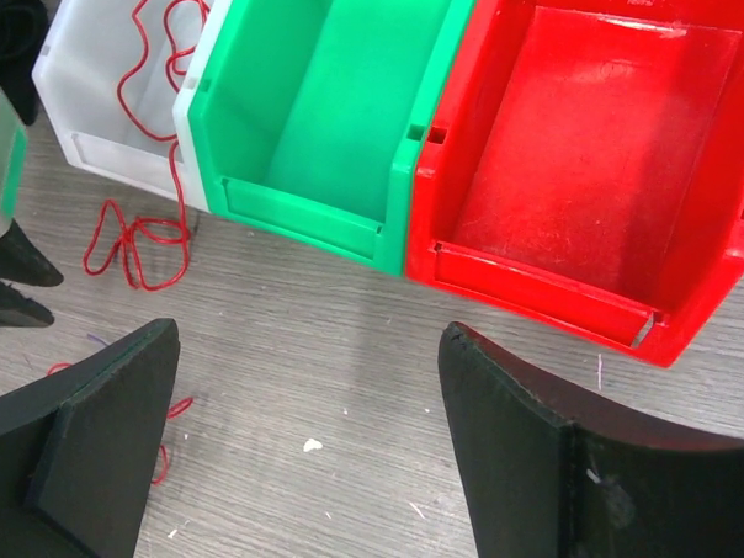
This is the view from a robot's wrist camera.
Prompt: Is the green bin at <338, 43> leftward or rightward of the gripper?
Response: right

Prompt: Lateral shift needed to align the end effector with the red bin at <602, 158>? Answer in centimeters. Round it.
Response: 15 centimeters right

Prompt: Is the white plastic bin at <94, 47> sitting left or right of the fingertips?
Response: left

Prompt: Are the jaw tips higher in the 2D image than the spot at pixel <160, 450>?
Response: yep

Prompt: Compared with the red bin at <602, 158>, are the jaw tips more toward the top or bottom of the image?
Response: bottom

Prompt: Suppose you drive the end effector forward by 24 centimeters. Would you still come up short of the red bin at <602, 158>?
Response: nope

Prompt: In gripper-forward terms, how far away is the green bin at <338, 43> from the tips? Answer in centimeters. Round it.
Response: ~24 centimeters

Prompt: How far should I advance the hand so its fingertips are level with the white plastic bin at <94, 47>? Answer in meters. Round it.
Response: ~0.24 meters

